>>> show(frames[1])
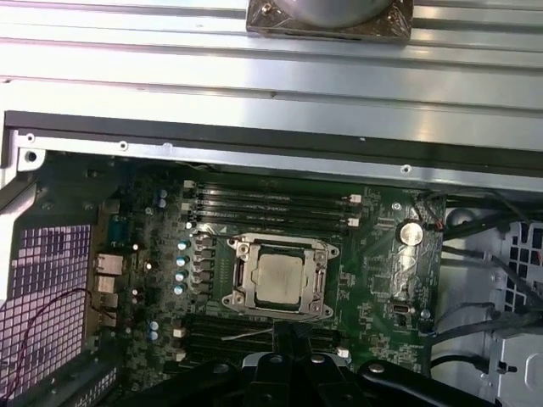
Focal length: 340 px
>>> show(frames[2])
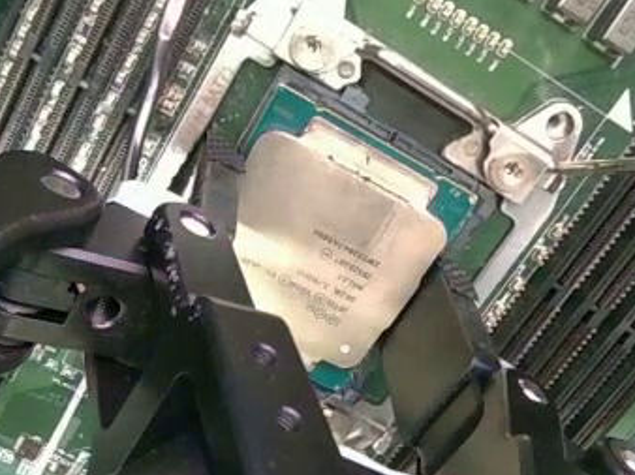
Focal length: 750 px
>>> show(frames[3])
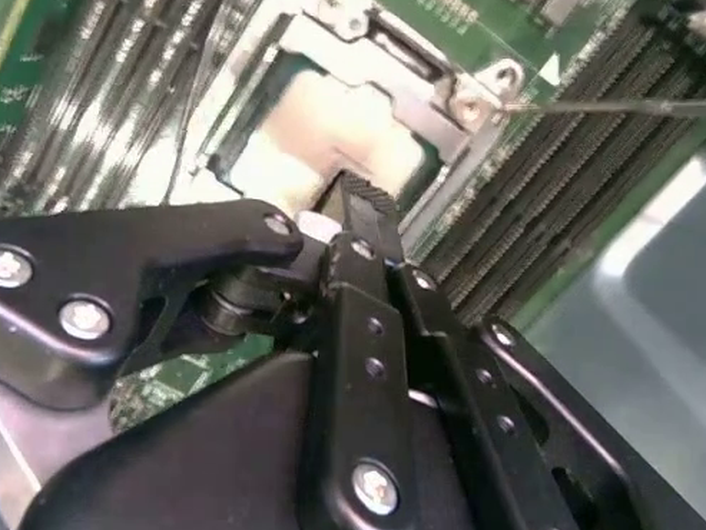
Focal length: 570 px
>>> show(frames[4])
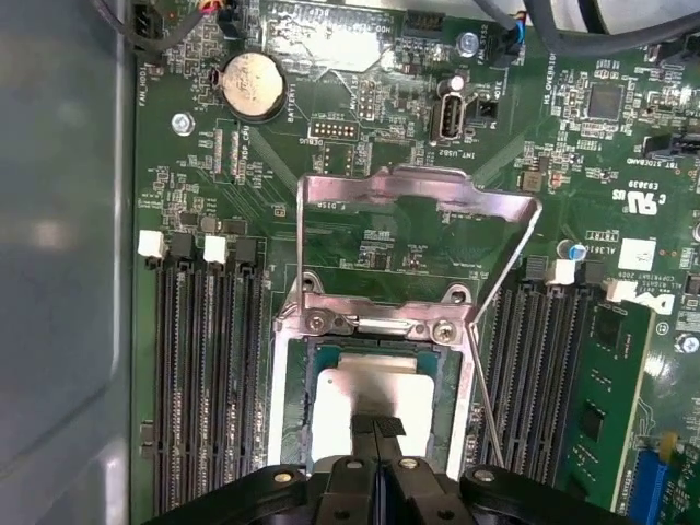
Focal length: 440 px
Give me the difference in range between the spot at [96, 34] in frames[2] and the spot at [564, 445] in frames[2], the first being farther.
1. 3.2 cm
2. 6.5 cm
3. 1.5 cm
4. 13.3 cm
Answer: 1
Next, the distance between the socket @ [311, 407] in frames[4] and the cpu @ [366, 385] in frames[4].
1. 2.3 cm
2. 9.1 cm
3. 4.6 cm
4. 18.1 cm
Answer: 1
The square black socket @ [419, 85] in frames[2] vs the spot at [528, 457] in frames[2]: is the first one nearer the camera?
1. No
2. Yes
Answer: 1
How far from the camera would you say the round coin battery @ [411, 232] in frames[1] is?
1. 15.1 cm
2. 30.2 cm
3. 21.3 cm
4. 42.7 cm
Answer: 2
